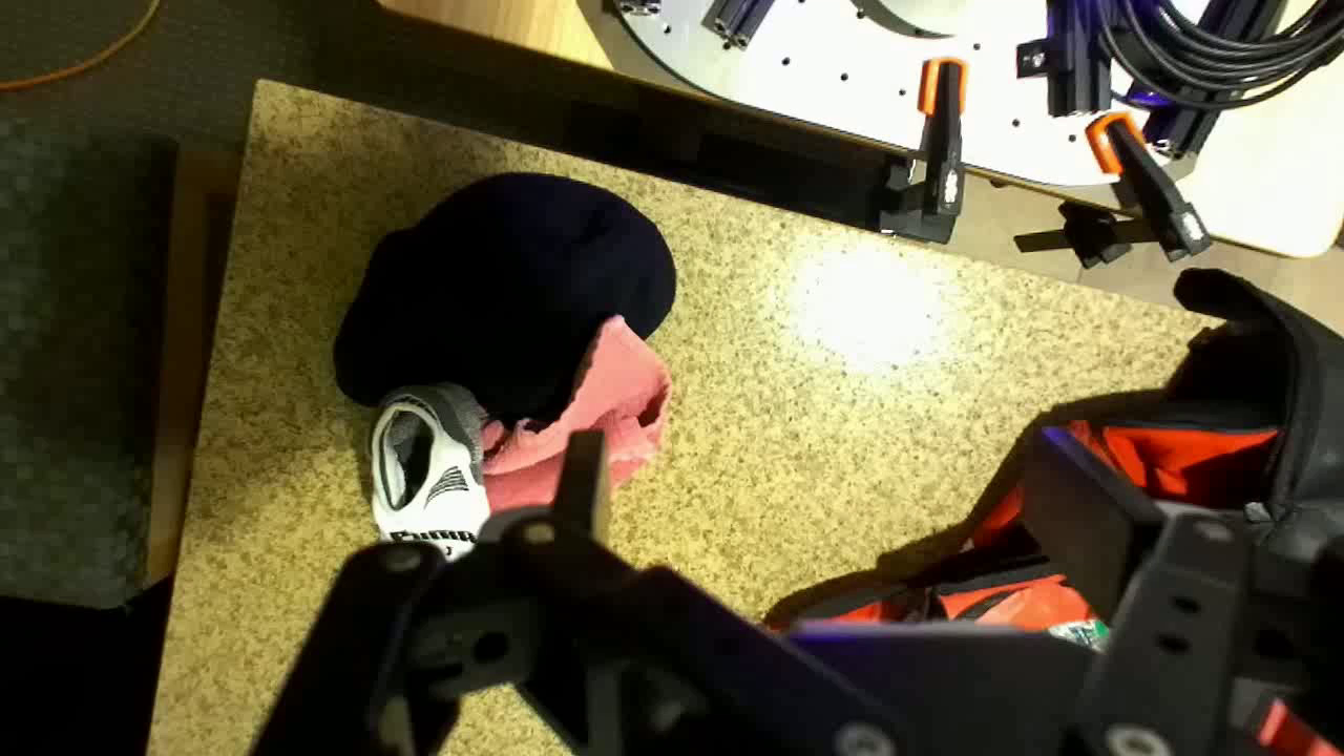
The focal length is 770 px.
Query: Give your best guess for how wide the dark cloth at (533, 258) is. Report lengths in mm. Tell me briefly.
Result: My estimate is 187 mm.
